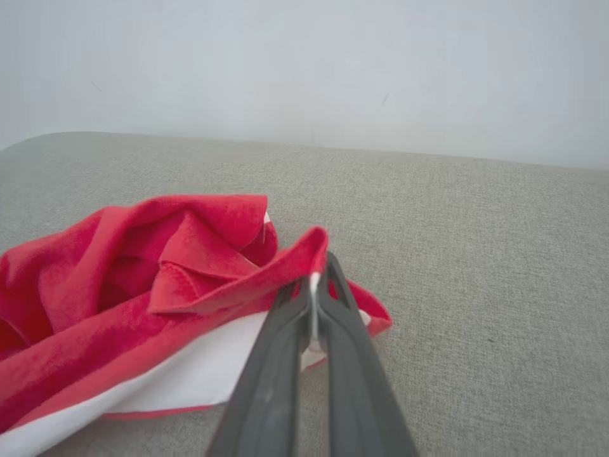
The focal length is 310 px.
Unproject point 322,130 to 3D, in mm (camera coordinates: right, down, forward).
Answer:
(30, -161, 511)

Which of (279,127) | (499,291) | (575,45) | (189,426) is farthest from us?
(279,127)

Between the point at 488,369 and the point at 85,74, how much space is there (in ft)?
2.57

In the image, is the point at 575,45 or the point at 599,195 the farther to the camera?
the point at 575,45

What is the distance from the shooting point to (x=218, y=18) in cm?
44.4

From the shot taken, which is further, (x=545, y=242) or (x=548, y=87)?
(x=548, y=87)

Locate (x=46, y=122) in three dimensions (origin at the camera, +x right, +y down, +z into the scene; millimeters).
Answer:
(-605, -250, 746)

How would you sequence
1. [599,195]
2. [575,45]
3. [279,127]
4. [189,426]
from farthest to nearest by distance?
[279,127], [575,45], [599,195], [189,426]

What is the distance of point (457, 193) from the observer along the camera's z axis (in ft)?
0.86

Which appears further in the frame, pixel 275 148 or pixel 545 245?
pixel 275 148

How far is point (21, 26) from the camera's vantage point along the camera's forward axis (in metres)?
0.59

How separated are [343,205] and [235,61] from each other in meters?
0.36

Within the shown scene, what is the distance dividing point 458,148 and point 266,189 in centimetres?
32.7

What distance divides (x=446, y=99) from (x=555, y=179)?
0.19 m

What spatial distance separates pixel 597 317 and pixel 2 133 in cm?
121.6

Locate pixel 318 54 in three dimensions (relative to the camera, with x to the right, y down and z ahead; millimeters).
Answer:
(20, -241, 430)

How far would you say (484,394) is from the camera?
0.14 meters

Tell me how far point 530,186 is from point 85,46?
72.8cm

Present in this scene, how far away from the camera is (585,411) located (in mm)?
133

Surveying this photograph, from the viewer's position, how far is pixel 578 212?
0.771ft

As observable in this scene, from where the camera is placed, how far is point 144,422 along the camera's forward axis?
15.6 cm

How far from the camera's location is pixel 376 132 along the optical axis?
0.48 m

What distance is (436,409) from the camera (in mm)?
144
